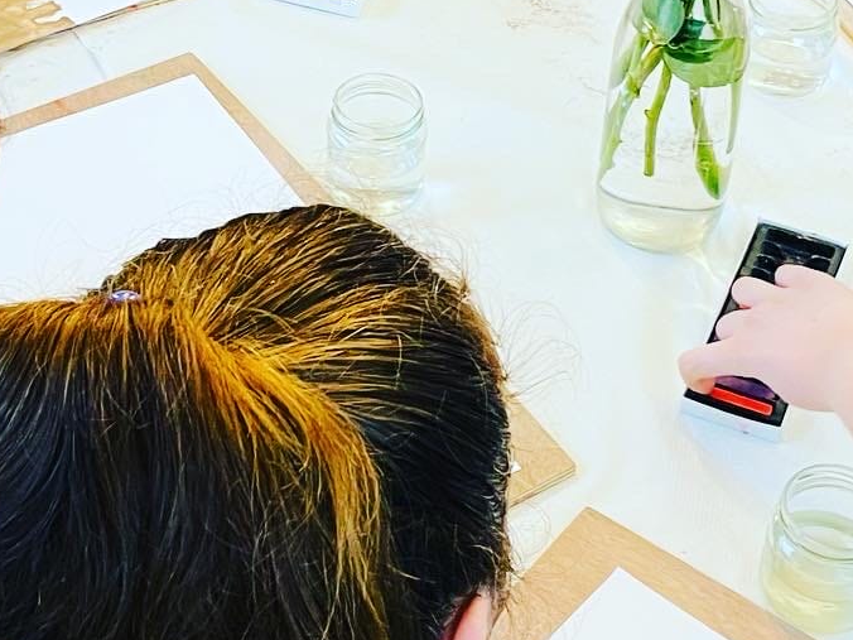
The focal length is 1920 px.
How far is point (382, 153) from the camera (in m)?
1.407
